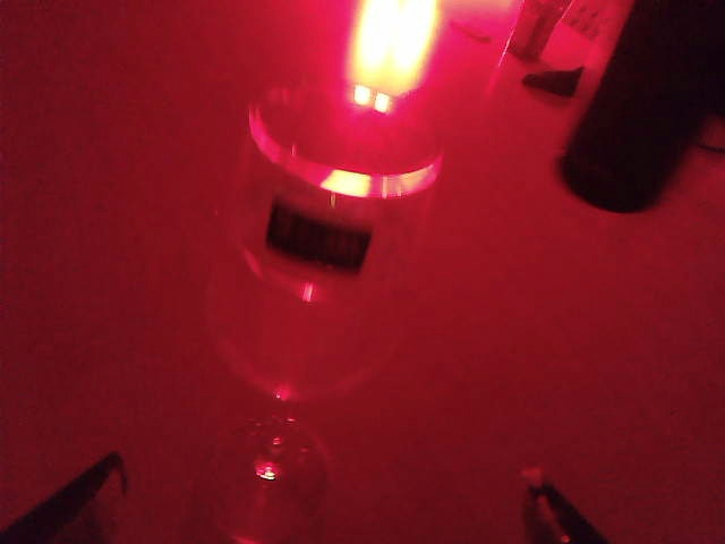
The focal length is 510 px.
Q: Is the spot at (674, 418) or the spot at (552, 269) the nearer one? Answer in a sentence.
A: Comparing how far the spot at (674, 418) and the spot at (552, 269) are from the camera, the nearer is the spot at (674, 418).
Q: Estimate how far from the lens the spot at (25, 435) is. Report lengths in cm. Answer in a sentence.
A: The picture puts the spot at (25, 435) at a depth of 29.2 cm.
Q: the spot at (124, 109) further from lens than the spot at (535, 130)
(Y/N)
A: N.
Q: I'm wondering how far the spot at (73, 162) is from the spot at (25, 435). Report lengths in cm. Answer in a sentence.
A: The actual distance between the spot at (25, 435) and the spot at (73, 162) is close to 28.3 cm.
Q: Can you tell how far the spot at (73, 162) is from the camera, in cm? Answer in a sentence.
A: The z-distance from the camera to the spot at (73, 162) is 48.1 cm.
